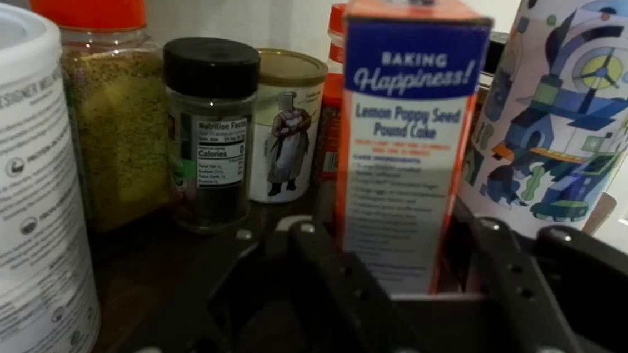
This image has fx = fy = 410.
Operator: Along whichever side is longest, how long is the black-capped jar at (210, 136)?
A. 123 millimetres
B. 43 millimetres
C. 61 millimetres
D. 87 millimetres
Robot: A
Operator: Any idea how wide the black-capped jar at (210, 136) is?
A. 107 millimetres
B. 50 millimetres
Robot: B
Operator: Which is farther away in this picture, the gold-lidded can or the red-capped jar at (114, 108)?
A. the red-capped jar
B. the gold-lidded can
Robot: B
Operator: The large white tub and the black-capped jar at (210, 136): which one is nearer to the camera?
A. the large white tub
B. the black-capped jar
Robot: A
